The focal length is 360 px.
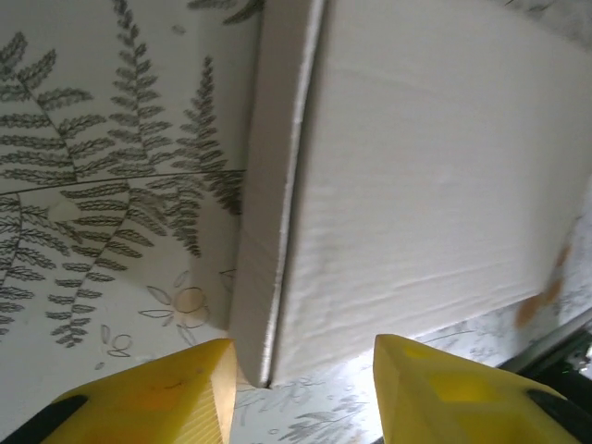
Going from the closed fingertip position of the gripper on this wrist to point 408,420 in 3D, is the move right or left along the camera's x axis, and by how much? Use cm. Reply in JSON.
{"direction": "right", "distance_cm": 1.8}

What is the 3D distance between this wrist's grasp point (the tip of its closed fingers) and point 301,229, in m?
0.033

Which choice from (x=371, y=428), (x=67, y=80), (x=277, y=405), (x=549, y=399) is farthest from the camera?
(x=371, y=428)

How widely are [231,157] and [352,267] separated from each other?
0.176 ft

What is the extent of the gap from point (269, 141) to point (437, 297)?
10.6 cm

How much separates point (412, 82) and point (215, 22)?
6.1 centimetres

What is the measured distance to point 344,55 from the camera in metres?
0.093

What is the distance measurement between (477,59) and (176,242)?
0.123m

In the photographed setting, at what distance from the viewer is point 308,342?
0.120 m

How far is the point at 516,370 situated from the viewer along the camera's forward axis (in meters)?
0.341

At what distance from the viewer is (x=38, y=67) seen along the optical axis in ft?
0.272

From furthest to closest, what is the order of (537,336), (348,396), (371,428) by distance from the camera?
(537,336)
(371,428)
(348,396)

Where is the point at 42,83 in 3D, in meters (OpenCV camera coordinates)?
(-0.061, -0.033, 0.084)

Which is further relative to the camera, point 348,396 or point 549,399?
point 348,396

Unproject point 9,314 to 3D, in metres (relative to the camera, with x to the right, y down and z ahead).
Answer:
(-0.078, 0.025, 0.097)

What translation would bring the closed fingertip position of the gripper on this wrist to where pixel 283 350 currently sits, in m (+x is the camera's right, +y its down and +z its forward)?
(-0.007, 0.006, 0.021)

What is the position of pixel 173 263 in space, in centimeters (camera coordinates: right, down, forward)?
(-4.1, 1.3, 11.7)

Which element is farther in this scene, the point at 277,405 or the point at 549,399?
the point at 277,405

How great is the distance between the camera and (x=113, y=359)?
117 millimetres

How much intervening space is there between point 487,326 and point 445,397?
0.765 feet

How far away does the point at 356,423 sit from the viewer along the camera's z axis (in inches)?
8.47

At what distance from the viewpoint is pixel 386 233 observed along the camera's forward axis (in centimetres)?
12.5

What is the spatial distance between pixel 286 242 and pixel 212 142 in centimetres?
3.9

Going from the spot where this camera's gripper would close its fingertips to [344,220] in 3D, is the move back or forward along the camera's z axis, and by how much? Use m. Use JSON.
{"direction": "forward", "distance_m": 0.018}

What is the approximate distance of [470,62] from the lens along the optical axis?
0.126 metres

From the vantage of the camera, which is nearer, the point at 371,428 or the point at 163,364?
the point at 163,364

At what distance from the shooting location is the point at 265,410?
0.167m
